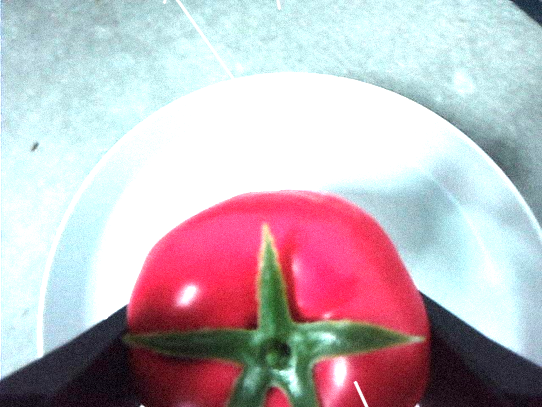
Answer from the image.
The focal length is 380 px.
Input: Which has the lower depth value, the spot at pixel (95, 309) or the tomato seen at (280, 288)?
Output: tomato seen at (280, 288)
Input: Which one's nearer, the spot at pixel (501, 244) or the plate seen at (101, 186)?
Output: spot at pixel (501, 244)
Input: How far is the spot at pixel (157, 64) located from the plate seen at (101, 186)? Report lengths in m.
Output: 0.060
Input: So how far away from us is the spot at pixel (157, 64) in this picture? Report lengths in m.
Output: 0.171
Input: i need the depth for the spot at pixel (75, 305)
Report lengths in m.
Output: 0.158
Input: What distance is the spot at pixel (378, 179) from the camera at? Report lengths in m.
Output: 0.143
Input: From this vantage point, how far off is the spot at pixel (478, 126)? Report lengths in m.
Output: 0.141
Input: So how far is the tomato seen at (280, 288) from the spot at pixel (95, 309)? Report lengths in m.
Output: 0.112
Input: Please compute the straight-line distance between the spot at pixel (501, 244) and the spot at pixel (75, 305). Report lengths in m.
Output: 0.163
